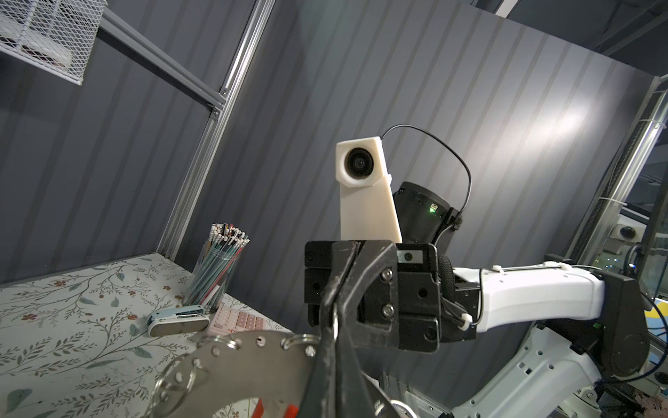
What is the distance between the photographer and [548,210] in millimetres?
594

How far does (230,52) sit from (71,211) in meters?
0.514

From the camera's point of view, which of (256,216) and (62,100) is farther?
(256,216)

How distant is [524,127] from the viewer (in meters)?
0.599

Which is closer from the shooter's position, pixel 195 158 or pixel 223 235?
pixel 223 235

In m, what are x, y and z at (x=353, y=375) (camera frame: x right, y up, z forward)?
(0.006, -0.045, 0.068)

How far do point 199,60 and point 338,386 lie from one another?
2.394ft

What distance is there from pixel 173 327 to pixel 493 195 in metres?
0.785

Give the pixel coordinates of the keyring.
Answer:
[245,365]

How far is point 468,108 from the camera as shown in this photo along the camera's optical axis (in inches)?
24.26

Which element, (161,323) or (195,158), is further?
(195,158)

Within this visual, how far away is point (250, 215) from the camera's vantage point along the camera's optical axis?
0.704 metres

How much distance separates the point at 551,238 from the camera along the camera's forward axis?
0.594 metres

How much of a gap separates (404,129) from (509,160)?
0.909 feet

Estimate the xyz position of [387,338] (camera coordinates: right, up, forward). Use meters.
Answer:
(0.032, -0.073, 0.142)

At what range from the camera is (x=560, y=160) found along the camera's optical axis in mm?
589

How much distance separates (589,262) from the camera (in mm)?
558

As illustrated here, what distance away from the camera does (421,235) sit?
0.239 m
